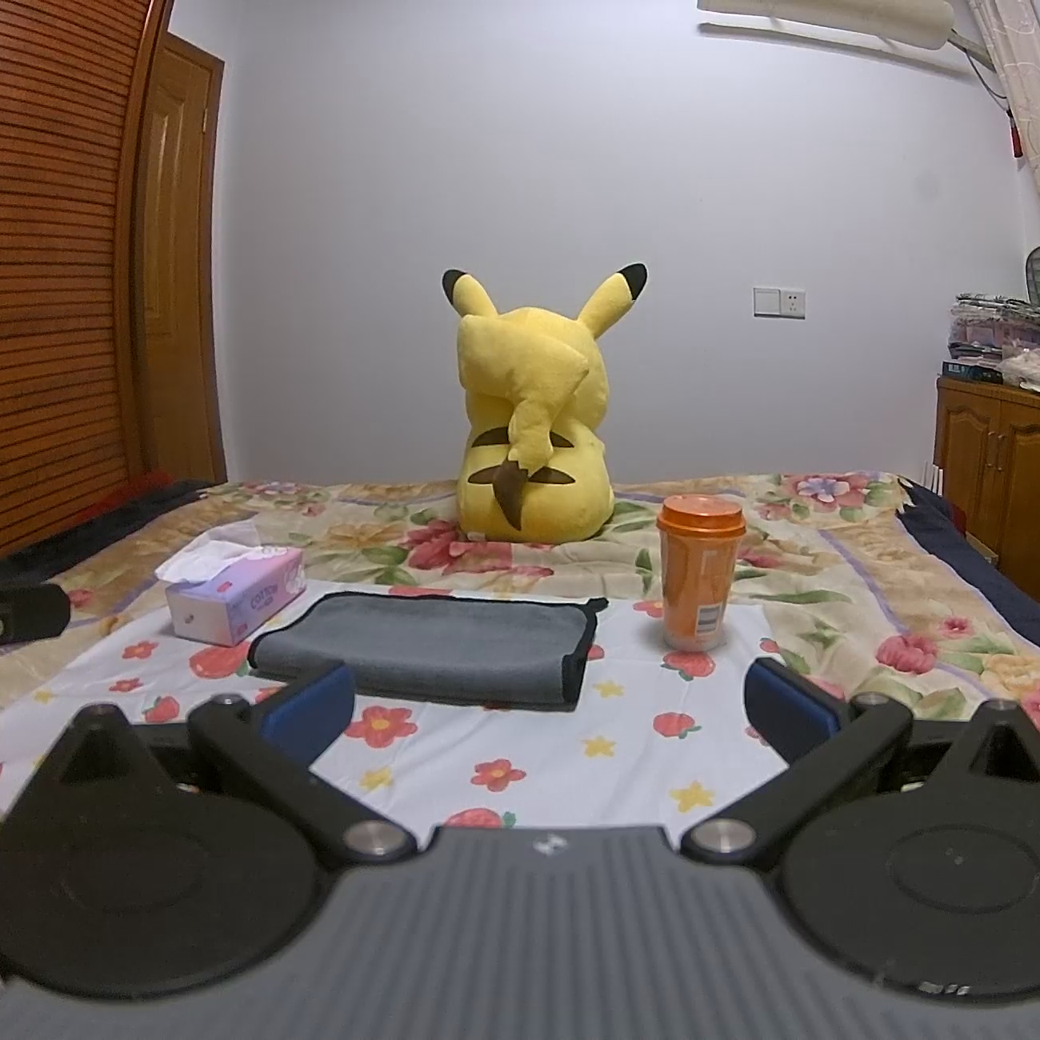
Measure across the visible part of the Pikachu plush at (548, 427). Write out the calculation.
Real size ≈ 35.7 cm
Endpoints: (545, 309), (552, 543)
Size in pixels = √((552 - 545)² + (543 - 309)²) = 234 px
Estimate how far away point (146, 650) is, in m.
0.50
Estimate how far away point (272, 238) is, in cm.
175.4
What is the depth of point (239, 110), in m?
1.60
